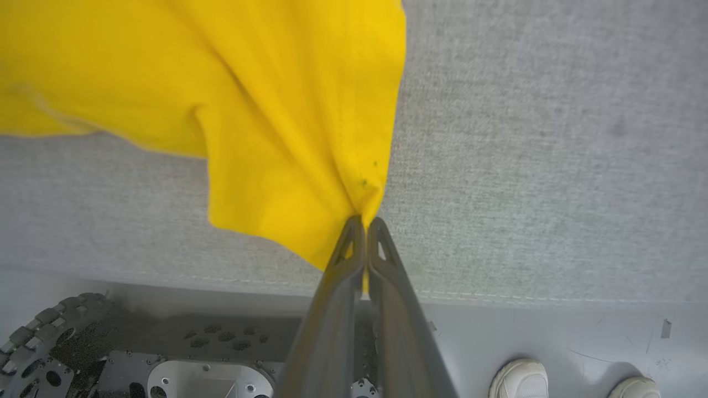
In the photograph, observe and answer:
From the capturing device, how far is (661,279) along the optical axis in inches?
4.64
